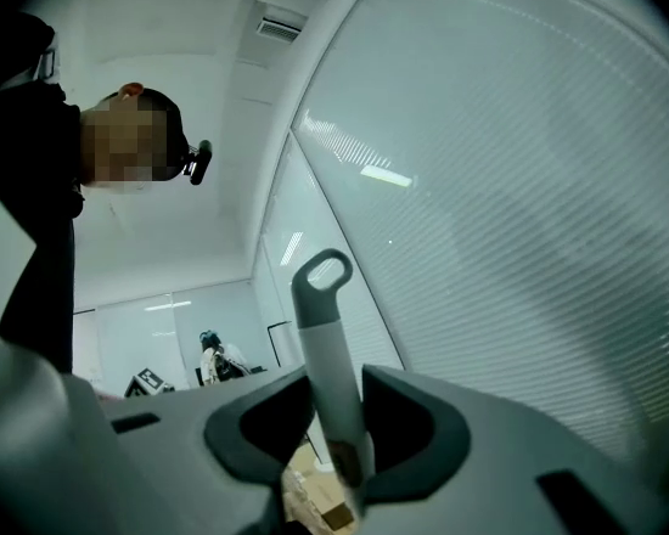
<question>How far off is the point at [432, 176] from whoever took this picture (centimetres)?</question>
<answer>Looks like 42.9 centimetres.</answer>
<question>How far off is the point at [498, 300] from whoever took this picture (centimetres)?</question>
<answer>Looks like 33.4 centimetres.</answer>
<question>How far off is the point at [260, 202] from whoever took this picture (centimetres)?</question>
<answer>Looks like 171.9 centimetres.</answer>
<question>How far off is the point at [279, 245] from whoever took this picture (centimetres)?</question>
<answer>Looks like 147.4 centimetres.</answer>
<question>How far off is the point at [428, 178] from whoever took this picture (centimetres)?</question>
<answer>Looks like 44.0 centimetres.</answer>
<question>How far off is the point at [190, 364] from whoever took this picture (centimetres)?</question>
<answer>Looks like 181.6 centimetres.</answer>
